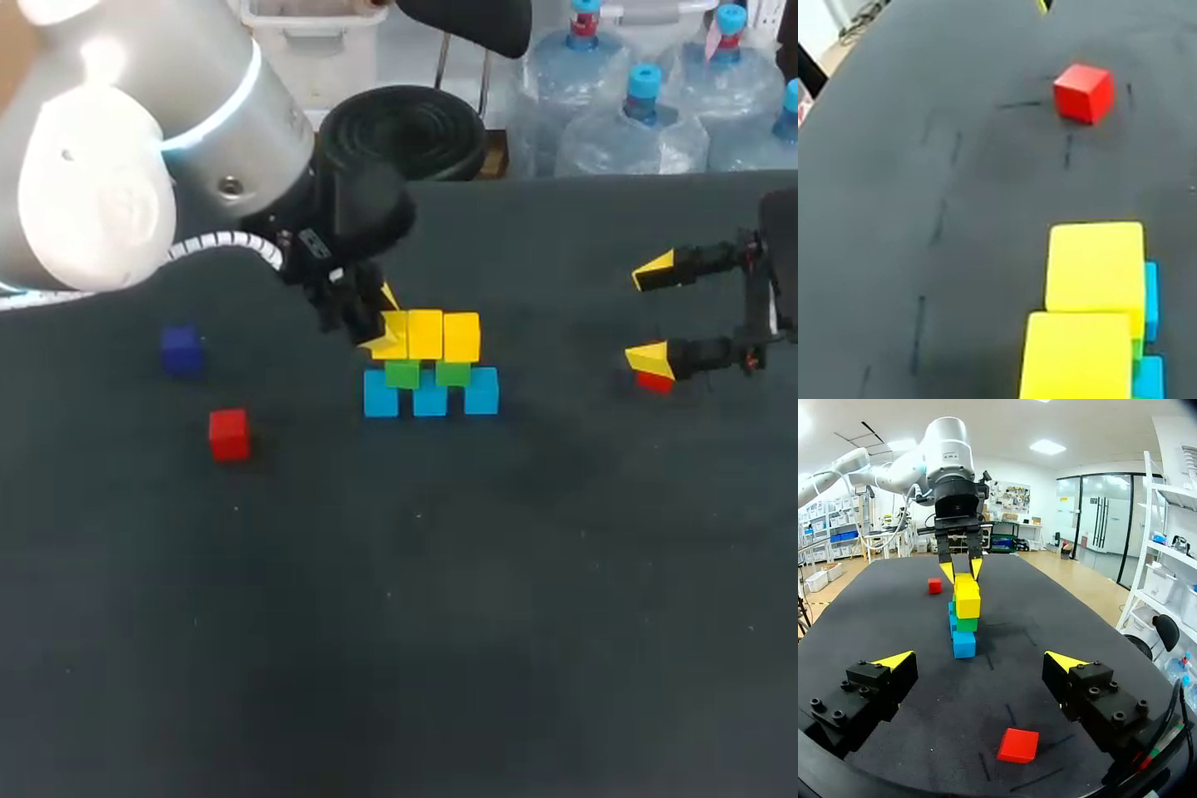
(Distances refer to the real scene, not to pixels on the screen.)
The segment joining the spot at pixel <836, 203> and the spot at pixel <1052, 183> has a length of 17.7cm.
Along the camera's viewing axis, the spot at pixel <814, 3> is 237.7cm out.
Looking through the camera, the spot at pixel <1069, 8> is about 41.9cm away.
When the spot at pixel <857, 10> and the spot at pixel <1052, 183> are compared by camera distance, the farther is the spot at pixel <857, 10>.
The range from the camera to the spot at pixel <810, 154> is 38.0cm.
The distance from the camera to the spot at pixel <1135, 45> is 34.4cm.
